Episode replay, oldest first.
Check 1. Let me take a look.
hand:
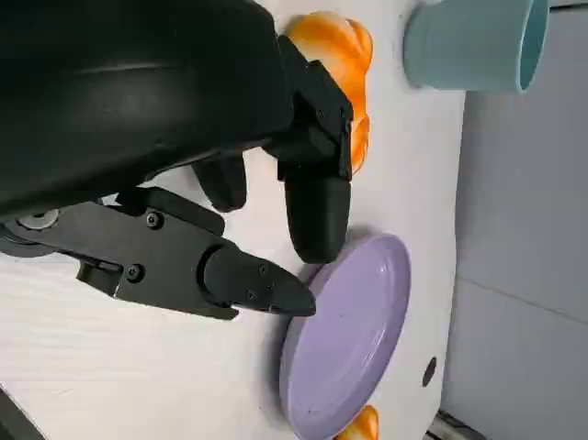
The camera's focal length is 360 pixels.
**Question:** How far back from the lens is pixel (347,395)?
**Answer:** 36.4 centimetres

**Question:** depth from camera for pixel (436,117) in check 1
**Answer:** 39.5 centimetres

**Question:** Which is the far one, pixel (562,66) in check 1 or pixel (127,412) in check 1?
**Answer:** pixel (562,66) in check 1

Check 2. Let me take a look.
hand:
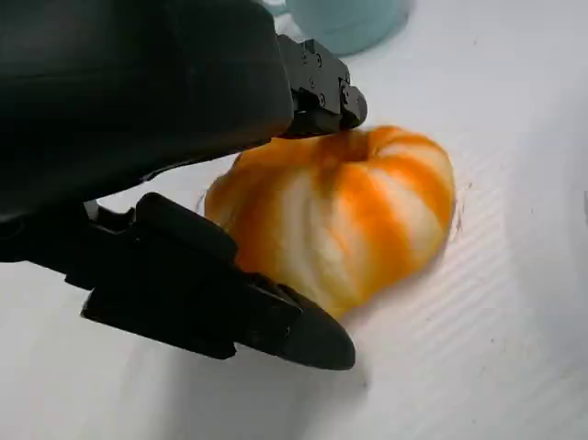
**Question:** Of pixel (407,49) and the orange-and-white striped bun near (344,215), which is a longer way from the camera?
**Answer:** pixel (407,49)

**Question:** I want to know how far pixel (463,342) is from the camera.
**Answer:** 12.9 centimetres

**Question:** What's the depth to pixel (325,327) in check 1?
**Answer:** 31.9 centimetres

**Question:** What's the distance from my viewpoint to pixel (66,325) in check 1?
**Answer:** 15.9 centimetres

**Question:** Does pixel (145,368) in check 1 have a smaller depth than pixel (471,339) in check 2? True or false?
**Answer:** false

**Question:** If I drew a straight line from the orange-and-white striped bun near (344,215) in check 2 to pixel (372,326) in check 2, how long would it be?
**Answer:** 4.8 centimetres

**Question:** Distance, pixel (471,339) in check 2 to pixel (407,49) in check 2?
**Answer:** 17.9 centimetres

